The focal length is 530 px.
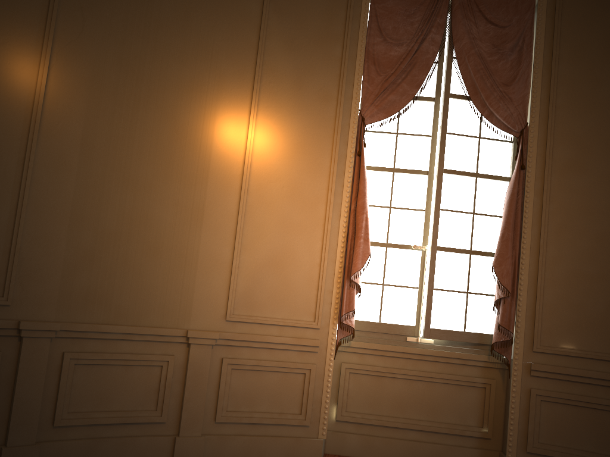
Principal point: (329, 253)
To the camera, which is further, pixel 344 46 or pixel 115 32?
pixel 344 46

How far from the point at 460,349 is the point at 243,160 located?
2201mm

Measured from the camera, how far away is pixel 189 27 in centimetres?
373

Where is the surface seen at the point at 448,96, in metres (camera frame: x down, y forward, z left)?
(-1.26, 4.23, -0.96)

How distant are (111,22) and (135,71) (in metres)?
0.32

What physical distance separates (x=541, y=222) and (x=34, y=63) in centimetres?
353

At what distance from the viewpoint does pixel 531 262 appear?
3908 mm

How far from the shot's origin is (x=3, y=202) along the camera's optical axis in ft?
9.93

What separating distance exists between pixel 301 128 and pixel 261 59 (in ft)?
1.92

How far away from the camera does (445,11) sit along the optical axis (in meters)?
4.22

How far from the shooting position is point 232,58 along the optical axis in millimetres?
3868

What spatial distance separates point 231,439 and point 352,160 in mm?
2231

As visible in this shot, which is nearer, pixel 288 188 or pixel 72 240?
pixel 72 240

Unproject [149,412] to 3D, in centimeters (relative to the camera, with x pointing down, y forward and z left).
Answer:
(106, 351, 120)

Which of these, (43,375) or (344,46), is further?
(344,46)

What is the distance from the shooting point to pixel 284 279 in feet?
12.9

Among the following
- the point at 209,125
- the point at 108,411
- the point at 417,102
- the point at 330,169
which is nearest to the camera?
the point at 108,411

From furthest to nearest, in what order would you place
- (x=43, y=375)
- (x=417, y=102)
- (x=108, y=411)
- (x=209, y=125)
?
(x=417, y=102) > (x=209, y=125) > (x=108, y=411) > (x=43, y=375)

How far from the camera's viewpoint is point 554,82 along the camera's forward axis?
3.99 meters

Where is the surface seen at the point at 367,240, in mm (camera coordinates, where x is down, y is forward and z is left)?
(-95, 3915, -285)

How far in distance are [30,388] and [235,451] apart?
1.39 metres

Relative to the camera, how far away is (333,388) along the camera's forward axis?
4188 millimetres

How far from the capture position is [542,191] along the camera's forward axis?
12.9 ft
